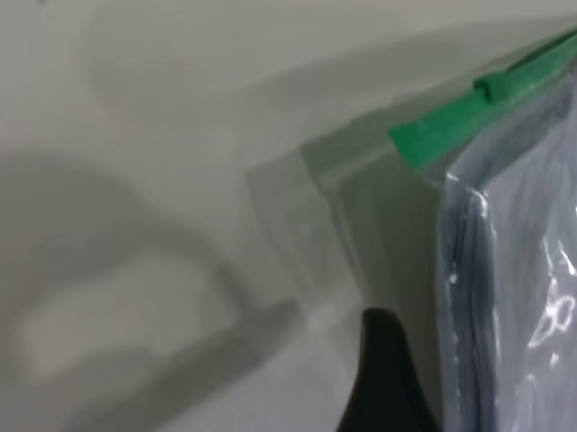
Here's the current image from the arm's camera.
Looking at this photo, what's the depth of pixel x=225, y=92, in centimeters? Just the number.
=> 14.4
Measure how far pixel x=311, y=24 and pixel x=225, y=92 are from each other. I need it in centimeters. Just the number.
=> 3.8
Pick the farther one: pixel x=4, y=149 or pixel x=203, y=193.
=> pixel x=203, y=193
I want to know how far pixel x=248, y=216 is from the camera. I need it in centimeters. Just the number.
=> 14.4
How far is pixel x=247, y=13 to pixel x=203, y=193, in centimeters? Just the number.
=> 5.3
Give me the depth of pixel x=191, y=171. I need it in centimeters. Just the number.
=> 13.5
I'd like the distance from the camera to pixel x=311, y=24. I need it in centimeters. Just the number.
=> 16.3
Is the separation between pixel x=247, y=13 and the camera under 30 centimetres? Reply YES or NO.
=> YES
